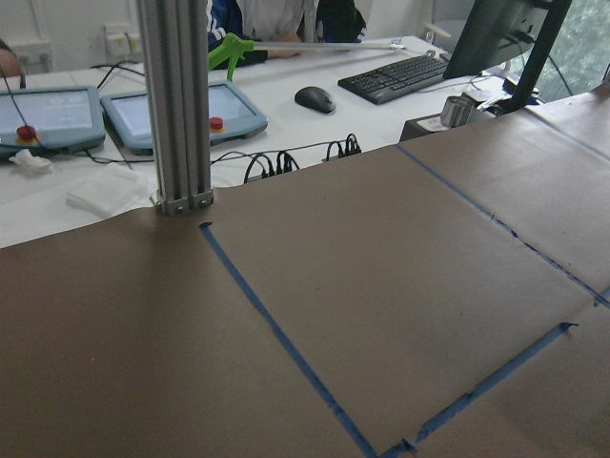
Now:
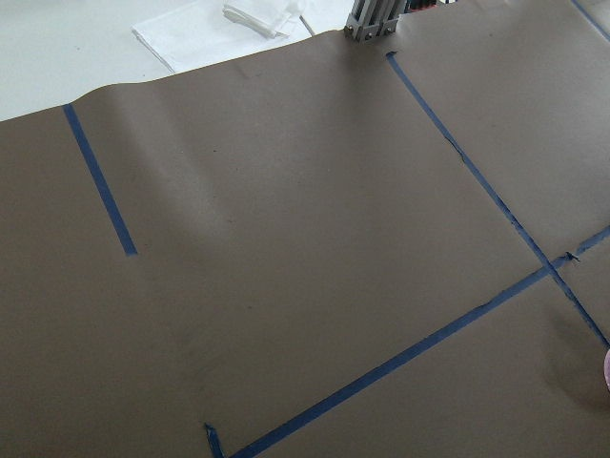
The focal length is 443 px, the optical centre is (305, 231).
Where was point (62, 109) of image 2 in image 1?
out of view
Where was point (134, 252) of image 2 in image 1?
out of view
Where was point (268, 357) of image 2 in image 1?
out of view
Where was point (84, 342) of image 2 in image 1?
out of view
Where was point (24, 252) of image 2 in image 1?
out of view
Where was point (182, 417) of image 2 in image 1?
out of view
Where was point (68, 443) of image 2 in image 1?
out of view
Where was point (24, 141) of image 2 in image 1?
out of view
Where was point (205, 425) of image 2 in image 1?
out of view
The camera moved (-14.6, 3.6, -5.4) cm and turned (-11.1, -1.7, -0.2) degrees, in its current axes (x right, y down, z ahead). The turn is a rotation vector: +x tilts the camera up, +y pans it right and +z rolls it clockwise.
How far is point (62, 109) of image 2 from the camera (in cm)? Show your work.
In image 1: out of view, so can't triangulate
Estimated depth ≈ 47.6 cm
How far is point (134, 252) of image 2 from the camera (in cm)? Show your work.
In image 1: out of view, so can't triangulate
Estimated depth ≈ 42.6 cm
